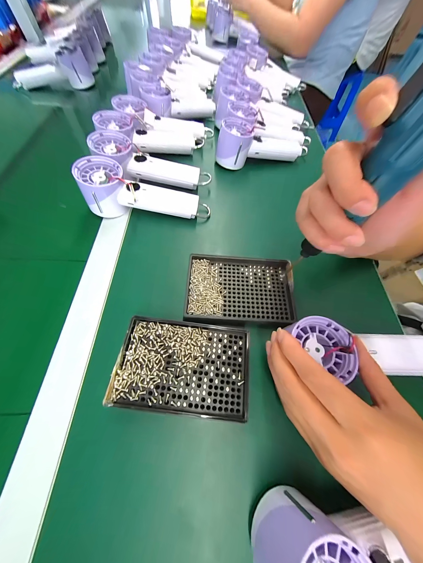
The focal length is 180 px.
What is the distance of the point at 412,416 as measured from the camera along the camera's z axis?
0.140 metres

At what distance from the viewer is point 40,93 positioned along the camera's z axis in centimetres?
49.0

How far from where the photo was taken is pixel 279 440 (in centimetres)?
20.5

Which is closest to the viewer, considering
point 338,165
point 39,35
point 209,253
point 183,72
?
point 338,165

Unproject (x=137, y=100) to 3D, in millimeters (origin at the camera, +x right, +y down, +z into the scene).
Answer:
(-146, -356, 361)

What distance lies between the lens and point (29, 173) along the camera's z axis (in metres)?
0.712

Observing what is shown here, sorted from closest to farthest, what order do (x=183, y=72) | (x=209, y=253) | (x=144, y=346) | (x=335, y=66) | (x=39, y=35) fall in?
1. (x=144, y=346)
2. (x=209, y=253)
3. (x=183, y=72)
4. (x=39, y=35)
5. (x=335, y=66)

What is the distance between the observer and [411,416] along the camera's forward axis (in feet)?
0.459

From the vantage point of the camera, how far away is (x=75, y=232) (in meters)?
0.910

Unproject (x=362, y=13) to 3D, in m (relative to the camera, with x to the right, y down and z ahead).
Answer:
(0.490, -0.871, 0.598)

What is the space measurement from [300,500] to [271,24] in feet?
3.971

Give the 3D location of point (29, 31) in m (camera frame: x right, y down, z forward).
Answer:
(-0.586, -0.804, 0.591)

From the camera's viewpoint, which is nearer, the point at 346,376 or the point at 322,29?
the point at 346,376

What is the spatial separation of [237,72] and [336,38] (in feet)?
1.738

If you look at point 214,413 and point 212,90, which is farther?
point 212,90

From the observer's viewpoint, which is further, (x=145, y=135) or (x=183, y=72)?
(x=183, y=72)

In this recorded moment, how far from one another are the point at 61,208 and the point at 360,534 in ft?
3.875

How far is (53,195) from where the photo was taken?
0.800 meters

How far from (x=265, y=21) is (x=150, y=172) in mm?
862

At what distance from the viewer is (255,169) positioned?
0.386 meters

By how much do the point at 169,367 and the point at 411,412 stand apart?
0.686 feet

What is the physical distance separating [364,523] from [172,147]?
1.791 feet

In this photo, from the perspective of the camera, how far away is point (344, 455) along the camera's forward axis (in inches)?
4.89
